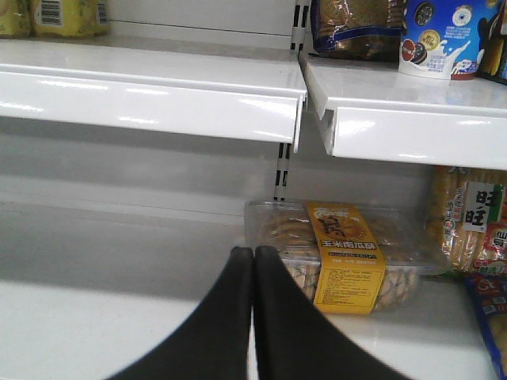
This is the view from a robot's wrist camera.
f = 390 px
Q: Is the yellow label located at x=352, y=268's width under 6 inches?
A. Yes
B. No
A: A.
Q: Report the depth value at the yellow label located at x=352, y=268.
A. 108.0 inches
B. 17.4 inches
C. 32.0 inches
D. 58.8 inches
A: B.
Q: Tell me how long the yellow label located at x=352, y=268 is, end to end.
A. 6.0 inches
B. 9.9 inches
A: A.
